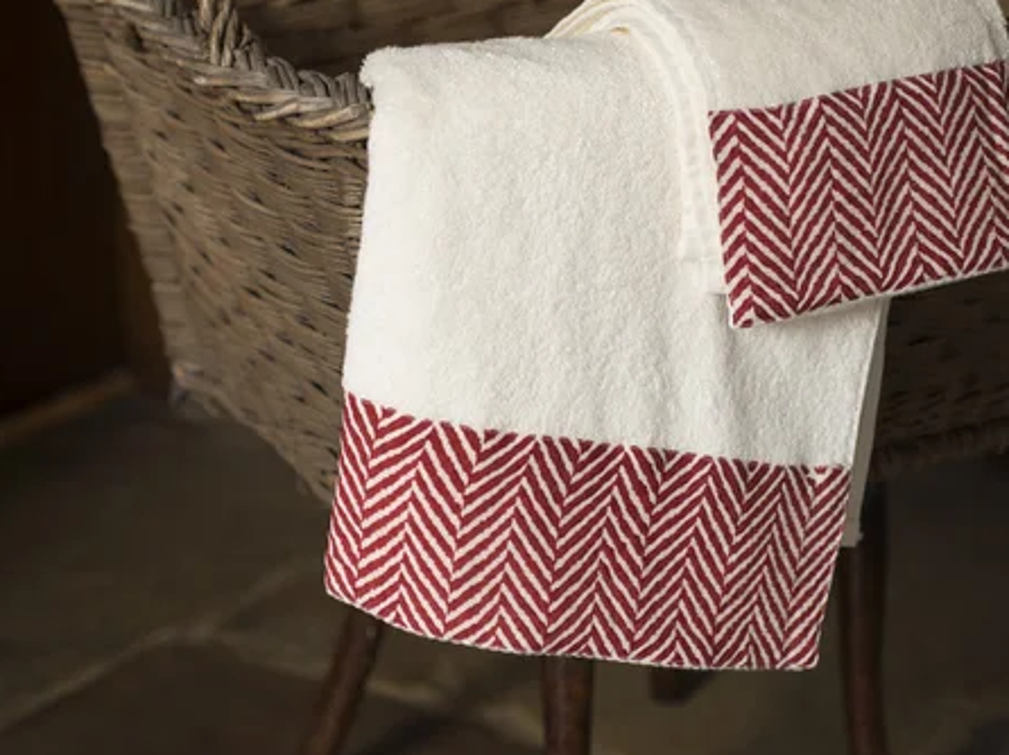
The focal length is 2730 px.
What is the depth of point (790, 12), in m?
1.800
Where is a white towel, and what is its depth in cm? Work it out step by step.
Position in the image: (578, 380)
Edges: (449, 48), (693, 665)
Span in the image = sqrt((693 - 449)**2 + (665 - 48)**2) = 663 px
True span ~ 42.3 cm
Depth = focal length * true span / span in the image = 2730 * 42.3 / 663 = 174.2 cm
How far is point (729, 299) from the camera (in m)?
1.722
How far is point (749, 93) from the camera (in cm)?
174.9
